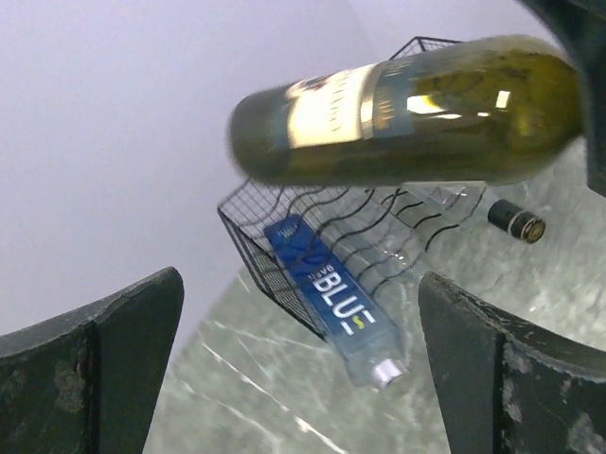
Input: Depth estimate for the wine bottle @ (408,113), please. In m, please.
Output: 0.202 m
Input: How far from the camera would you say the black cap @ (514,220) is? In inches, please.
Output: 15.4 in
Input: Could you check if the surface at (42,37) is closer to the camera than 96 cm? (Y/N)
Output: Y
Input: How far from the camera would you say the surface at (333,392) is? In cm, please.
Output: 45.7 cm
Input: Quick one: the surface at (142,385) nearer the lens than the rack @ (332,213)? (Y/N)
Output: Y
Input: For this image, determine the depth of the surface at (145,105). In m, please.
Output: 0.577 m
